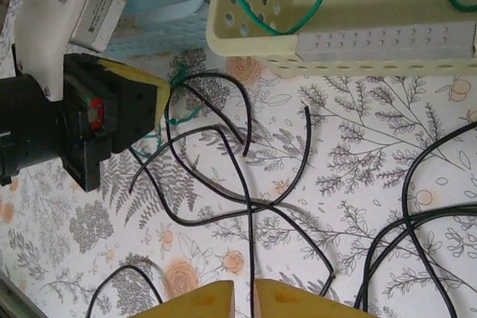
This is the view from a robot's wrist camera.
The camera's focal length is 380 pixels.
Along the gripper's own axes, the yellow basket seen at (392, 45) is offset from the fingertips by 7 centimeters right, 5 centimeters up and 10 centimeters forward.
